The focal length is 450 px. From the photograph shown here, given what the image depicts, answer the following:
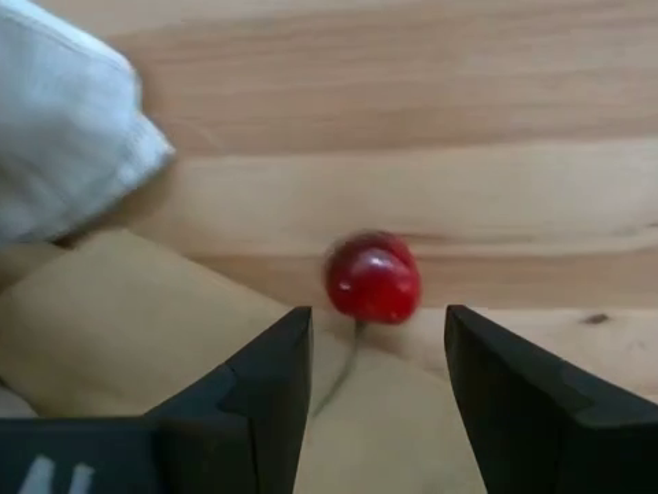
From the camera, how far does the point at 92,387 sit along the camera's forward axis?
11.7 cm

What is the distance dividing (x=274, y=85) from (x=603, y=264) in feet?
0.309

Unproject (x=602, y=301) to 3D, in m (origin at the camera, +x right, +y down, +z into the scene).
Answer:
(0.071, 0.014, 0.112)

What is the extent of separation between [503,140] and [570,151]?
1.7 cm

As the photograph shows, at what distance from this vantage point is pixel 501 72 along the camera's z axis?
0.106 meters

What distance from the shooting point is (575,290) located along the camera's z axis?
0.370ft

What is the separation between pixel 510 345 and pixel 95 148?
0.336ft

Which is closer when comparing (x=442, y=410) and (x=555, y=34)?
(x=555, y=34)

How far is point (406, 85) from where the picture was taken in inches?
4.24

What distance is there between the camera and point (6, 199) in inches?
4.38

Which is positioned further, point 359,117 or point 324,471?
point 324,471

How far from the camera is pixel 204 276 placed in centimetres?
12.0

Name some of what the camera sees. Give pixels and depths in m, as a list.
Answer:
- small glossy red berry (373, 279): 0.108 m

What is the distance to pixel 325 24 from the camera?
0.348 feet

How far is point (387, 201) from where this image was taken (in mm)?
114

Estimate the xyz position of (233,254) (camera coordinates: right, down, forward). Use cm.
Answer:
(-2.6, 0.2, 12.2)

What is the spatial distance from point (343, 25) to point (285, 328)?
0.072m
